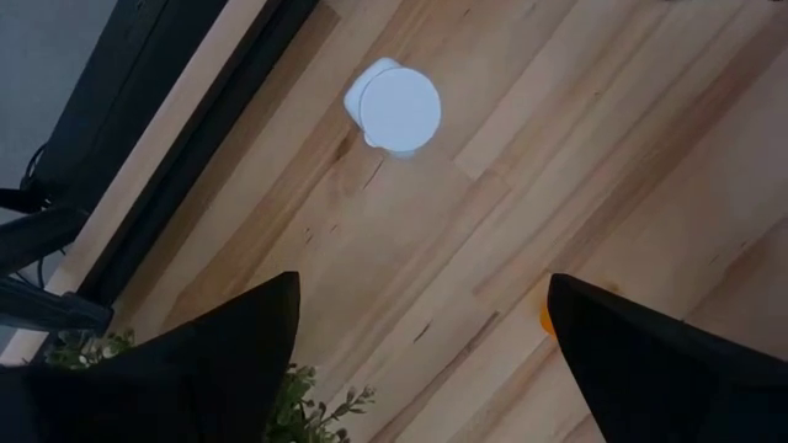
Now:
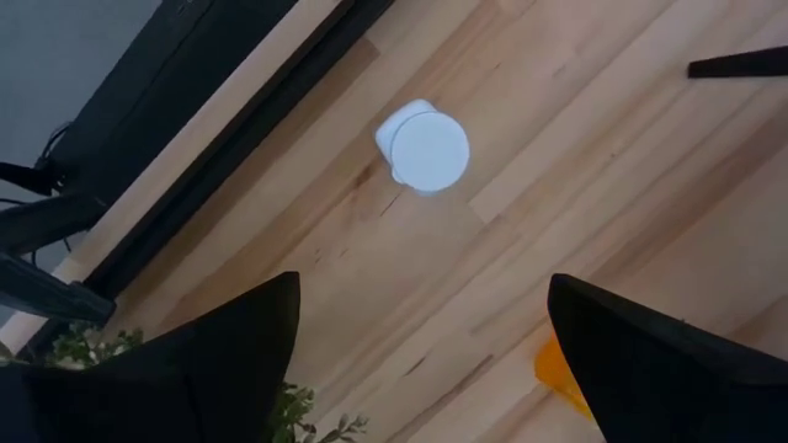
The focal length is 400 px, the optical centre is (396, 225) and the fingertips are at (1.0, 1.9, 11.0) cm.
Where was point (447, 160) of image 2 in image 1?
[419, 115]
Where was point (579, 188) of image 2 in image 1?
[565, 132]
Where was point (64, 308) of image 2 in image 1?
[61, 320]
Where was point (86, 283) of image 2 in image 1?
[79, 293]
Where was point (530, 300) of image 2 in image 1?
[528, 252]
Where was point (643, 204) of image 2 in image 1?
[632, 141]
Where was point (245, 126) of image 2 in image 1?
[212, 112]
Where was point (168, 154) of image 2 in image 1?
[138, 152]
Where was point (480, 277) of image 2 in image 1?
[476, 235]
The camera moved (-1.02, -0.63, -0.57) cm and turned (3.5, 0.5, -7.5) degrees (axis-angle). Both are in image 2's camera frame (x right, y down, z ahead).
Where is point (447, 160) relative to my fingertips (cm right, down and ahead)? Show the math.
In image 1: (419, 115)
Lens distortion: small
With the camera's turn undone = (419, 115) rotated by (-3.5, -0.5, 7.5) degrees = (428, 145)
Shift in x = 428 - 447 = -19 px
Pixels from centre = 428 - 396 = 32 px
Depth = (focal length * move right - pixels from centre * move ahead) / shift = (400 * (-1.02) - 32 * (-0.57)) / (-19) = (-408 - (-18.24)) / (-19) = -389.76 / (-19) = 20.5 cm
Right of the camera = (x - centre x) * depth / focal length = (447 - 396) * 20.5 / 400 = 2.6 cm
Down from the camera = (y - centre y) * depth / focal length = (160 - 225) * 20.5 / 400 = -3.3 cm
From the fingertips = (right, down, depth) - fingertips = (2.6, -3.3, 20.5) - (1.0, 1.9, 11.0) = (1.6, -5.2, 9.5) cm
Is that point where the fingertips would close? no
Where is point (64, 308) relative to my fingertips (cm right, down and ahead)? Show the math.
In image 1: (61, 320)
Lens distortion: small
With the camera's turn undone = (61, 320) rotated by (-3.5, -0.5, 7.5) degrees = (39, 301)
Shift in x = 39 - 64 = -25 px
Pixels from centre = 39 - 396 = -357 px
Depth = (focal length * move right - pixels from centre * move ahead) / shift = (400 * (-1.02) - (-357) * (-0.57)) / (-25) = (-408 - 203.49) / (-25) = -611.49 / (-25) = 24.5 cm
Right of the camera ≈ -20.7 cm
Down from the camera ≈ 5.2 cm
From the fingertips = (right, down, depth) - fingertips = (-20.7, 5.2, 24.5) - (1.0, 1.9, 11.0) = (-21.7, 3.3, 13.5) cm
Is that point where the fingertips would close? no
